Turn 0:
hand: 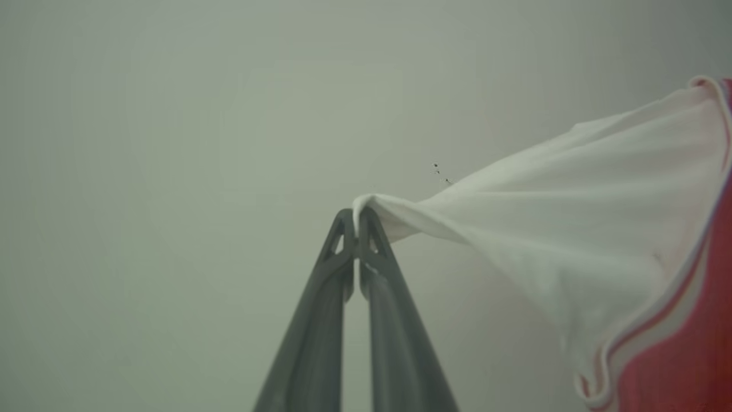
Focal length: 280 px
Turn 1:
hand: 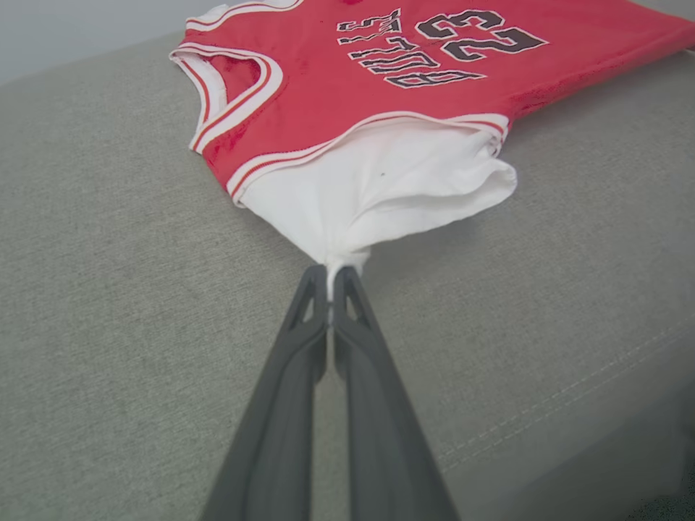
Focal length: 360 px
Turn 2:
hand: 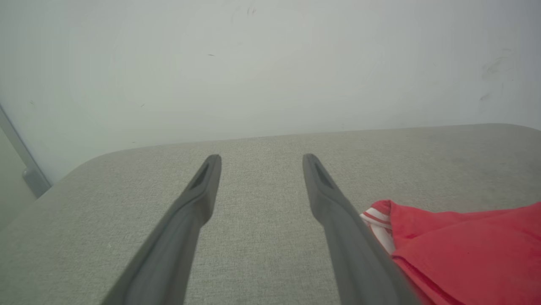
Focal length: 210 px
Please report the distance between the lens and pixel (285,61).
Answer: 0.551 m
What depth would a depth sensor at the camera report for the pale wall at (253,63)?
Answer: 0.548 m
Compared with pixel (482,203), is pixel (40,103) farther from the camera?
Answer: yes
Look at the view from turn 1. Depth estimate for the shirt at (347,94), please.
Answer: 0.266 m
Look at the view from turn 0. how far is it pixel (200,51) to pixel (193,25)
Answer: 0.037 m
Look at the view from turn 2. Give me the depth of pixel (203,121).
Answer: 0.611 m
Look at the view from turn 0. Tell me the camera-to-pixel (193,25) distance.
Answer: 0.388 m
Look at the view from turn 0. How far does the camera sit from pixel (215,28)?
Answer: 0.391 m
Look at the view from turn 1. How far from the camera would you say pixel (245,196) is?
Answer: 0.181 m
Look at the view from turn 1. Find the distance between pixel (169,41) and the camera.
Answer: 0.373 m
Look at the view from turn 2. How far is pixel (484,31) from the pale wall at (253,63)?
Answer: 0.662 m
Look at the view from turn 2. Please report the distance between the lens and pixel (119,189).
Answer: 0.316 m
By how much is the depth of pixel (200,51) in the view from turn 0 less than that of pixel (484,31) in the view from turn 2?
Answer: 0.160 m
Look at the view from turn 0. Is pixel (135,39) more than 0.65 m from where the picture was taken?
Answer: no
